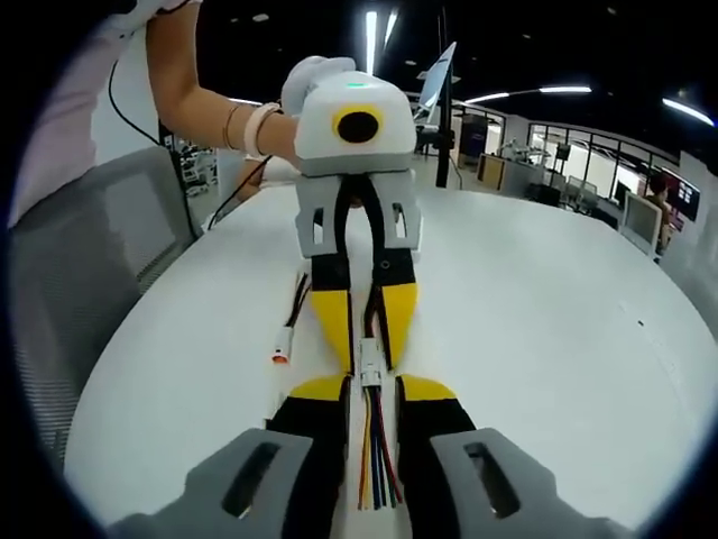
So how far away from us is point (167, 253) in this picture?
22.9 centimeters
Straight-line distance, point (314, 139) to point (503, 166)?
479.5 centimeters
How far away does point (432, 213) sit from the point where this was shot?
37.7 centimeters
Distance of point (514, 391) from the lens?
11.5 centimeters
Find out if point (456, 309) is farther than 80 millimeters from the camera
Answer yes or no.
Yes
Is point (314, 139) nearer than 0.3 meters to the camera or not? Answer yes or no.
Yes
